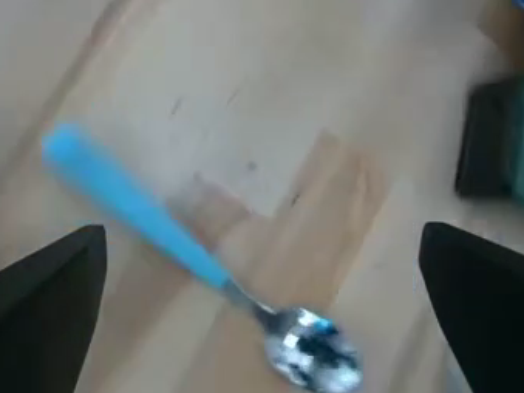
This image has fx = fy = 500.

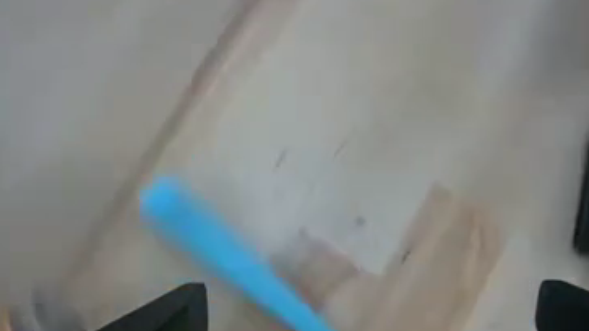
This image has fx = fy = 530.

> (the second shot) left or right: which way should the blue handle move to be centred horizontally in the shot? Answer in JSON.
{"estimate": "right"}
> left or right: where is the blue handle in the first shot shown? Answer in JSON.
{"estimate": "left"}
